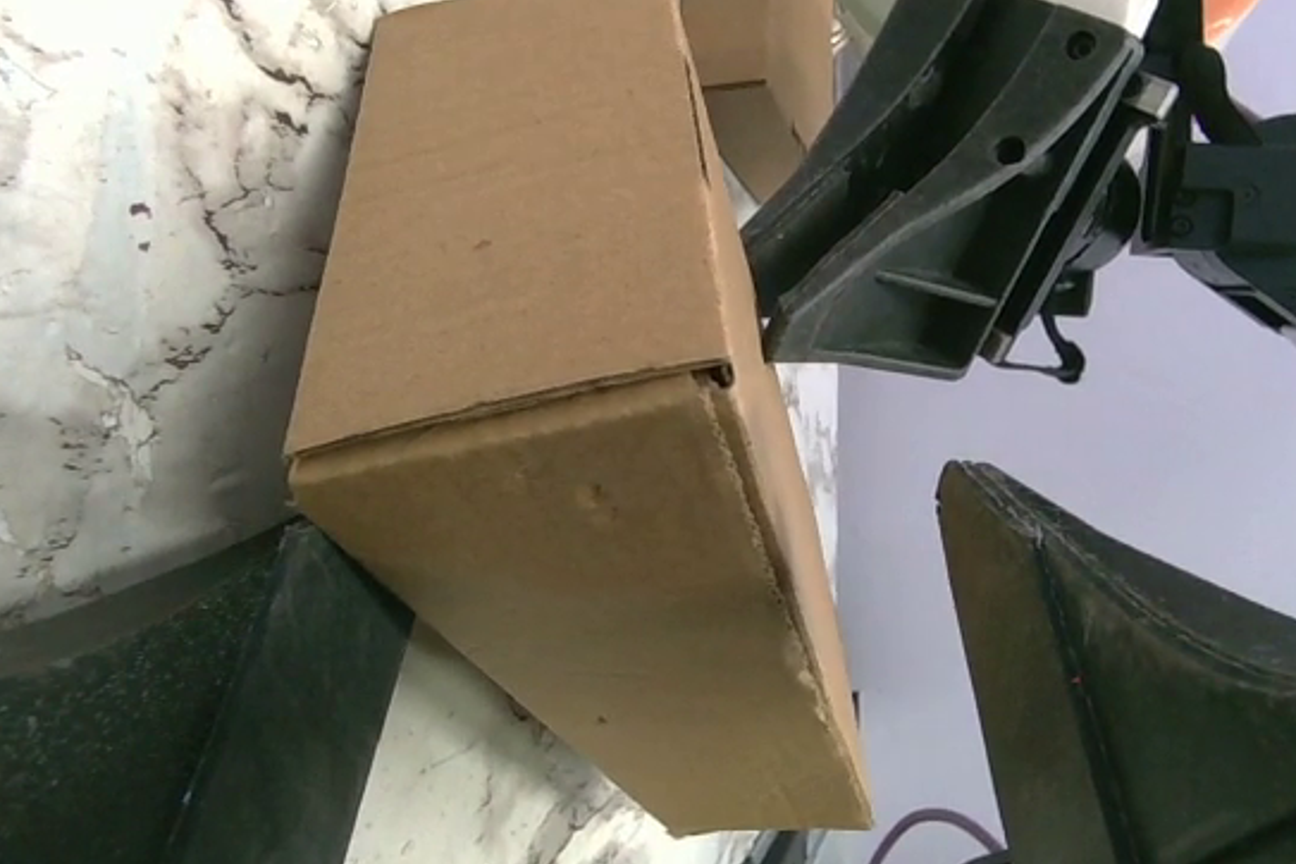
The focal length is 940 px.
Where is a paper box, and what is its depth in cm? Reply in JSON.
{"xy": [528, 258], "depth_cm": 11.3}
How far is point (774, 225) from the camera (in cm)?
22.6
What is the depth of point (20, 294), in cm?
9.9
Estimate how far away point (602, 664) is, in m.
0.144
